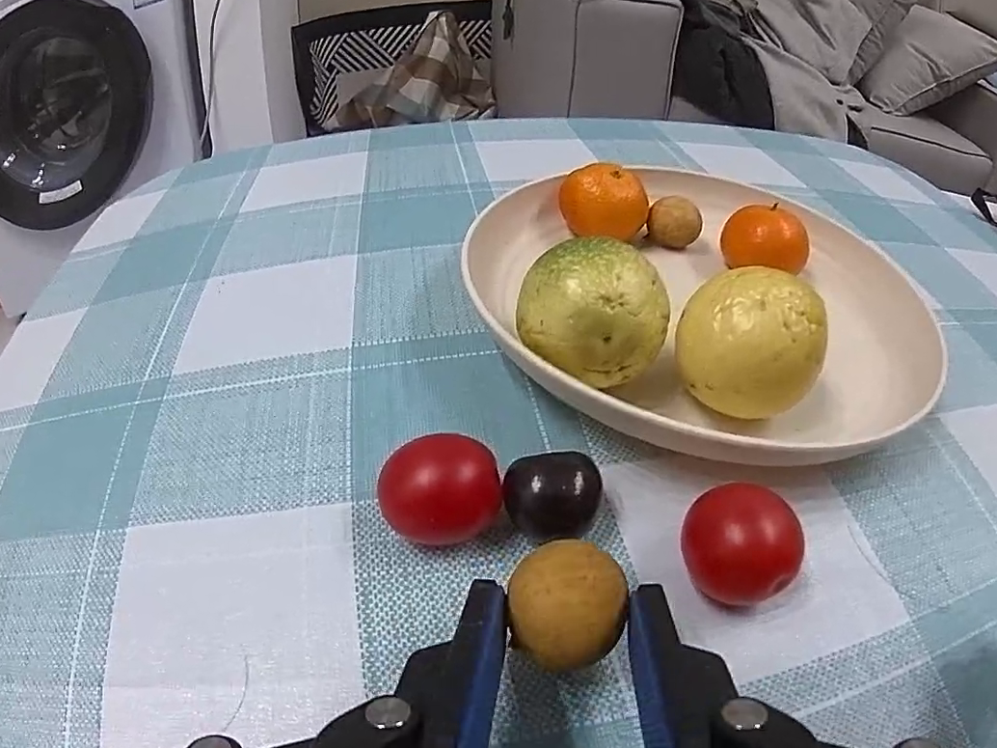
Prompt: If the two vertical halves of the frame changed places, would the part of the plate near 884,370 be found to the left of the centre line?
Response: Yes

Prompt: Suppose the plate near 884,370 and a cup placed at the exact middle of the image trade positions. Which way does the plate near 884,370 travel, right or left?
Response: Left

